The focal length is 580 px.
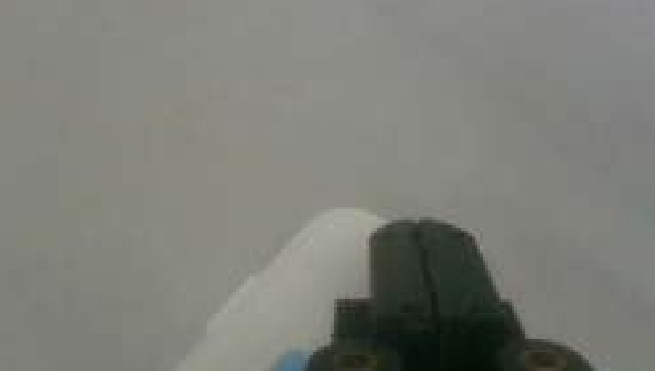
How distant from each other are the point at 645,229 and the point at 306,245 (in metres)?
0.09

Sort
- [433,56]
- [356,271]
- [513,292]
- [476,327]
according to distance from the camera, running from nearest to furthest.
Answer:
1. [476,327]
2. [356,271]
3. [513,292]
4. [433,56]

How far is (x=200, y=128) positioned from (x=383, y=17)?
0.201 feet

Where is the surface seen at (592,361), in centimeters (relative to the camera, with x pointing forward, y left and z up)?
(13.2, -6.4, -4.2)

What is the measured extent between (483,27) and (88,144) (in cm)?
11.6

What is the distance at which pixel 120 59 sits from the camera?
175 mm

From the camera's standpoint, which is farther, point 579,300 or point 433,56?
point 433,56

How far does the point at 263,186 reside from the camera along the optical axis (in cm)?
15.7

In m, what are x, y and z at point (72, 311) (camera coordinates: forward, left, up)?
(0.151, 0.066, -0.033)

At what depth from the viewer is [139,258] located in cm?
15.4

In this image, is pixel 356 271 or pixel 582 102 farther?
pixel 582 102

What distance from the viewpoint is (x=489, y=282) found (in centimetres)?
8.5

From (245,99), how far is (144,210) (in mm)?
41

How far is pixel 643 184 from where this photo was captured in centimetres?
14.5

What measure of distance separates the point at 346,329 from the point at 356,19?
0.364ft

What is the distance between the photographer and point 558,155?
15.0 centimetres

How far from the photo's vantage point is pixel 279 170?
15.8 cm

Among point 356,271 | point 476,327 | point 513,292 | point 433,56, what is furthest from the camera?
point 433,56

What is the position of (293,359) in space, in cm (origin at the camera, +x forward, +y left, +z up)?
(11.2, 0.7, -3.4)

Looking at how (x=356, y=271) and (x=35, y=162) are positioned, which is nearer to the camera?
(x=356, y=271)

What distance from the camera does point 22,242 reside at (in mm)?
159

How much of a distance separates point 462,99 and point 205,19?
79mm

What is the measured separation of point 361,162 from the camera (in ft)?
0.51
